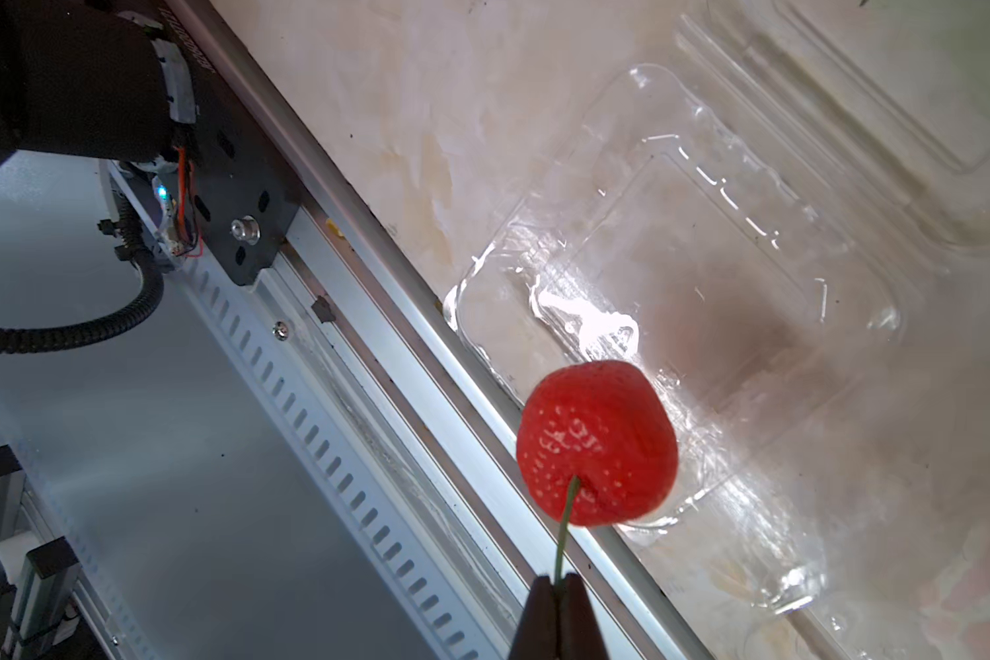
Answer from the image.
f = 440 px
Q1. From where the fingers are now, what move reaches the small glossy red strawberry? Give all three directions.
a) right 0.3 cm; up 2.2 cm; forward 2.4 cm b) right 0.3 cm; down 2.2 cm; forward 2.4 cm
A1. a

